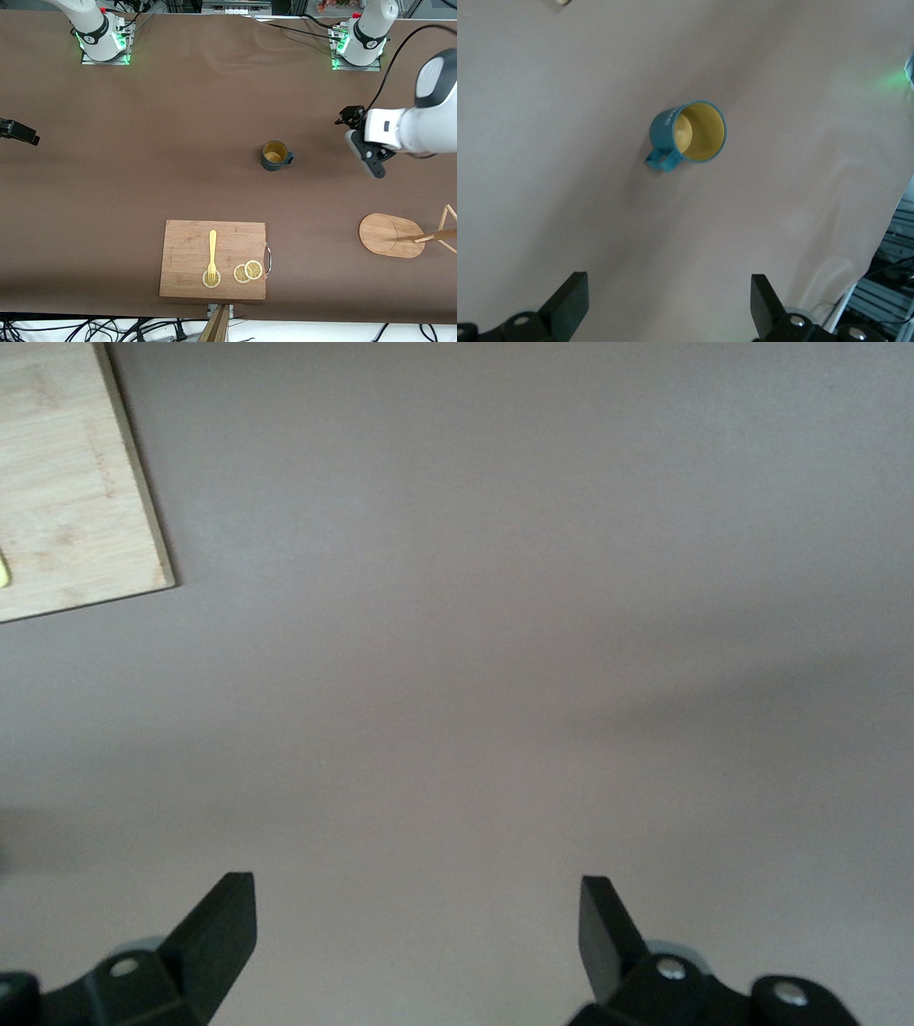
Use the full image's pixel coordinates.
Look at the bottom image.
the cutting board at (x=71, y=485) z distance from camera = 50.5 centimetres
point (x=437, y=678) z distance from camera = 54.4 centimetres
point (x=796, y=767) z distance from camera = 54.8 centimetres
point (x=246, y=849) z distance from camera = 59.7 centimetres
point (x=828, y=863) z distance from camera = 56.9 centimetres
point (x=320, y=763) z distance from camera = 57.0 centimetres
